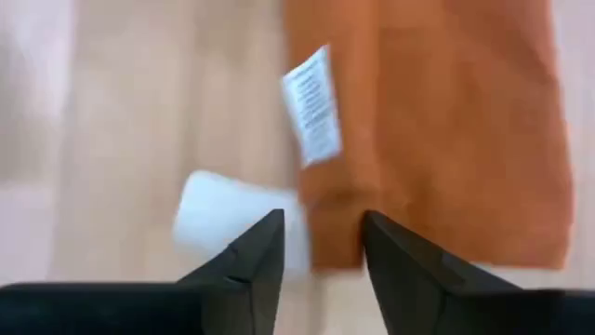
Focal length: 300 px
Query: Shift needed to aim at the cloth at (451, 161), excluding any forward motion? Answer in cm. Tell me briefly.
Result: Shift 6.2 centimeters right and 0.9 centimeters up.
Query: Shift needed to aim at the white care label, excluding any forward motion? Answer in cm. Tell me briefly.
Result: Shift 0.6 centimeters left and 4.0 centimeters up.
Query: The white care label — how far ahead of the fingertips along the approach axis? Answer in cm. Tell me briefly.
Result: Approximately 3.9 centimeters.
Query: After a 7 centimeters push forward along its pointing axis, is the end effector still shy of the cloth? Return a boolean.
Result: false
